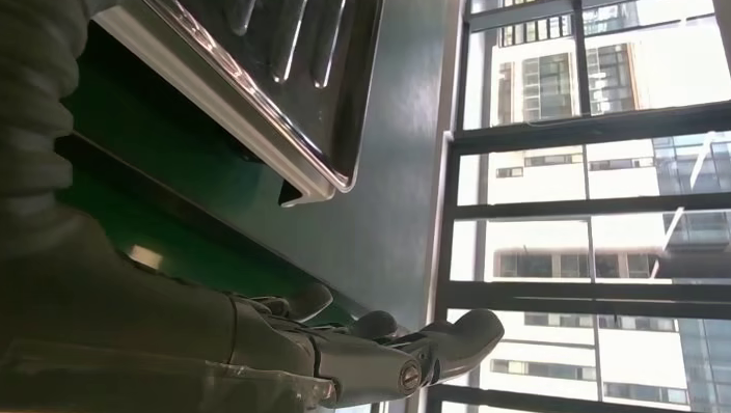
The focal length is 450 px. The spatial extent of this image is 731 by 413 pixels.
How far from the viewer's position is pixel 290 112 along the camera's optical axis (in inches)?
6.99

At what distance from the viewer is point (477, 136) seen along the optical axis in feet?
8.594

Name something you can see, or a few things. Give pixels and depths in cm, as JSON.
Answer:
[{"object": "scale tray", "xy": [282, 47], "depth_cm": 17.3}]

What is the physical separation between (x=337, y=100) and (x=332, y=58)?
0.75 inches

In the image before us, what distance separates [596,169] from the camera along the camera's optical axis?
7.795 ft

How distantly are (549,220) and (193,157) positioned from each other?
98.29 inches

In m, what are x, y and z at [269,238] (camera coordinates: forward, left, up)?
(0.240, 0.051, -0.017)

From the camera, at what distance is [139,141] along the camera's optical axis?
17.1cm

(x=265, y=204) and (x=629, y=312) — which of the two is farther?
(x=629, y=312)

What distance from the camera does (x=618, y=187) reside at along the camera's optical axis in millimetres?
2313

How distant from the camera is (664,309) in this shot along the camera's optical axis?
6.952ft

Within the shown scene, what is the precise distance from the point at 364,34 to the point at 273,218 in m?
0.109

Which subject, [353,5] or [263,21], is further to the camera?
[353,5]

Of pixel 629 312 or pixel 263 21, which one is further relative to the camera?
pixel 629 312

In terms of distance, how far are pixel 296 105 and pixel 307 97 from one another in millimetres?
10

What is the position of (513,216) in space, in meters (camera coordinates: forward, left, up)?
(2.510, -0.838, -0.055)

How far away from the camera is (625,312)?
2.186 metres

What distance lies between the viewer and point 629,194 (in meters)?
2.281
